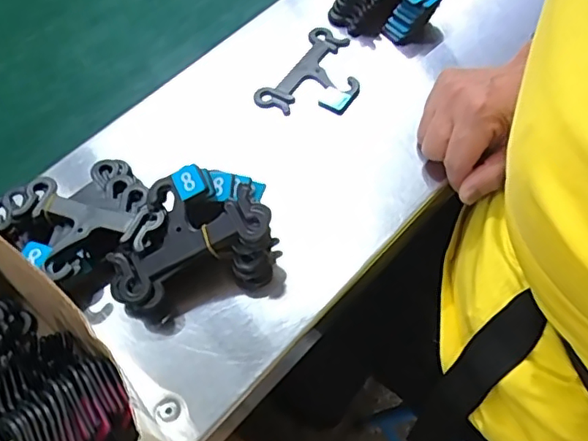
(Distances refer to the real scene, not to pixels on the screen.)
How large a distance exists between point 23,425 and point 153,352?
3.93 inches

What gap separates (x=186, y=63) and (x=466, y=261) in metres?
0.293

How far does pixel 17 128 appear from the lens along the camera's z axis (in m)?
0.494

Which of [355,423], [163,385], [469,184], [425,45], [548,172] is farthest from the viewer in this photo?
[355,423]

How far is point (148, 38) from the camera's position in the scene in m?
0.556

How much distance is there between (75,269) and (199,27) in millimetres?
293

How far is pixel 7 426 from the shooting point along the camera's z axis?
275 millimetres

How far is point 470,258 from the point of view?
416mm

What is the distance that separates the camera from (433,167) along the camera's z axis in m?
0.429

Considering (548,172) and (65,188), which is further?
(65,188)

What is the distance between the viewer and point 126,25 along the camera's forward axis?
56.9 centimetres

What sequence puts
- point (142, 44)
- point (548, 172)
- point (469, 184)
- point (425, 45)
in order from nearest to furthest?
point (548, 172) → point (469, 184) → point (425, 45) → point (142, 44)

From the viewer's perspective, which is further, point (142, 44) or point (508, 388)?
point (142, 44)

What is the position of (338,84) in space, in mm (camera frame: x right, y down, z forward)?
(38, -117, 487)

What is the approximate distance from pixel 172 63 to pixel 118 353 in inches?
10.98

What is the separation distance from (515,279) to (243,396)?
195 millimetres

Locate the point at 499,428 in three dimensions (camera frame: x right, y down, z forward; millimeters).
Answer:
(142, 144, 394)

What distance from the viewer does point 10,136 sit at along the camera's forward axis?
0.491 meters

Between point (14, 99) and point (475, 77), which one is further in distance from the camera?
point (14, 99)

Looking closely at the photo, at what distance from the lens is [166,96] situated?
499 mm

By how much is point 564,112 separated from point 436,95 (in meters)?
0.190

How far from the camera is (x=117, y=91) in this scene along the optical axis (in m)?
0.515

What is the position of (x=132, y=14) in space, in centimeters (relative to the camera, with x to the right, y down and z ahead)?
(-16.4, -20.9, 57.8)
